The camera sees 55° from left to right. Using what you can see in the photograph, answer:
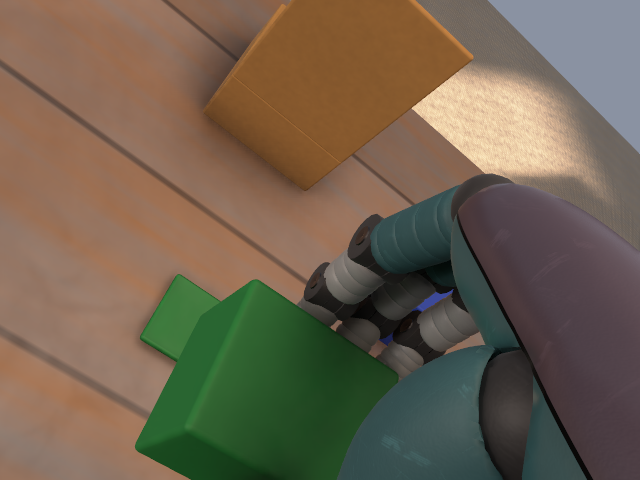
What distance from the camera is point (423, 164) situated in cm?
58.8

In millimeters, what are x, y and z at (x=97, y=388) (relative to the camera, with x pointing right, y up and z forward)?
(-123, -82, 339)

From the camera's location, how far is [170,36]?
0.466 meters

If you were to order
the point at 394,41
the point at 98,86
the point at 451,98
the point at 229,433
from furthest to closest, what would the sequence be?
the point at 451,98 → the point at 98,86 → the point at 394,41 → the point at 229,433

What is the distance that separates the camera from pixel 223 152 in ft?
1.486

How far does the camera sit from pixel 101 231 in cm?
37.5

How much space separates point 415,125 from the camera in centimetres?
60.5

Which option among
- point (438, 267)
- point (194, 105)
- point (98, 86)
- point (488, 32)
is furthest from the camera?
point (488, 32)

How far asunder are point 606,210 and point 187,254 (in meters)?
2.443

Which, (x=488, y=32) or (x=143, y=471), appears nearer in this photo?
(x=143, y=471)

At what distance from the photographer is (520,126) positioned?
7.708ft

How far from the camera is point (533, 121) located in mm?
2425

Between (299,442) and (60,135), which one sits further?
(60,135)

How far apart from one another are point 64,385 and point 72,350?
0.064 feet

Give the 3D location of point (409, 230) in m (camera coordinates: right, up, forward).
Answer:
(0.023, 0.002, 0.158)

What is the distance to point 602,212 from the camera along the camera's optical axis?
97.20 inches

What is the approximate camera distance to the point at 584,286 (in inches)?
3.79

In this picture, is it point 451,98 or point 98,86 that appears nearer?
point 98,86

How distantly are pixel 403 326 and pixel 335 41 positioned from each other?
223 millimetres

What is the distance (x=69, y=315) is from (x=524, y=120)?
2302mm

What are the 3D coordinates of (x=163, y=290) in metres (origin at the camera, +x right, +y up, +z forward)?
(-0.098, -0.032, 0.384)

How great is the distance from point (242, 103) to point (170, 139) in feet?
0.186

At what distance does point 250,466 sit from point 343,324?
6.2 cm
